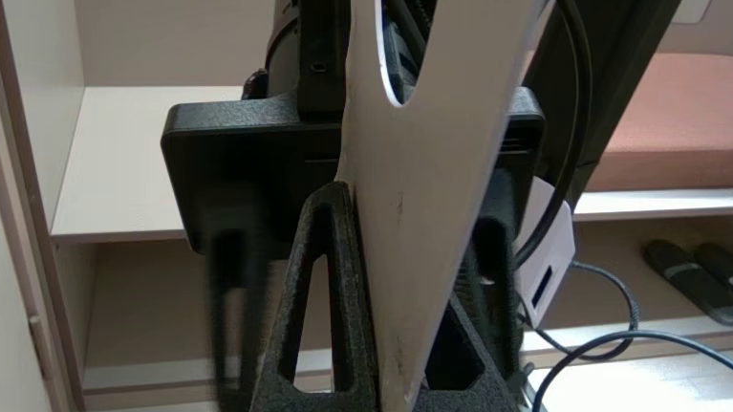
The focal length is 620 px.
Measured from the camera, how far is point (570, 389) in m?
1.254

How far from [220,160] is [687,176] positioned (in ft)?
3.807

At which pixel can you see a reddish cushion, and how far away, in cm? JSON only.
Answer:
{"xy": [719, 126], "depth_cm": 121.9}

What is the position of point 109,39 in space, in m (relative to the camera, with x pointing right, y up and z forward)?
(-0.512, 0.330, 1.196)

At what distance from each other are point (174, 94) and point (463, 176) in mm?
1287

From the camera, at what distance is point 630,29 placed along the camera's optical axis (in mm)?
401

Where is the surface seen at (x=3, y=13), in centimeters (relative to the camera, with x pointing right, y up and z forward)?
(-39.0, 20.7, 63.3)

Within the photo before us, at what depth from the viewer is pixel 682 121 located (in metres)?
1.208

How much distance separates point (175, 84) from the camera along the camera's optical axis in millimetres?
1292

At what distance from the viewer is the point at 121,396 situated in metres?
1.060

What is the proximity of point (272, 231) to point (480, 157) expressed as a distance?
0.491 feet

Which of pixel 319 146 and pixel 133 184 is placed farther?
pixel 133 184

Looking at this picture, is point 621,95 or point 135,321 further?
point 135,321

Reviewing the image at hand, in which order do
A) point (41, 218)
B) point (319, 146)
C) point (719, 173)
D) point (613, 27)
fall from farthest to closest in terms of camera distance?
point (719, 173) > point (41, 218) > point (613, 27) > point (319, 146)

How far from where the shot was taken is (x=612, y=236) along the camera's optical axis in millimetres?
1628

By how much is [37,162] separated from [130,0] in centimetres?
52.2

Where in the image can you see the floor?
[689,354]

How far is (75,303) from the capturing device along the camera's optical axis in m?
0.956

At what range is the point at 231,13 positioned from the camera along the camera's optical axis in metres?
1.241
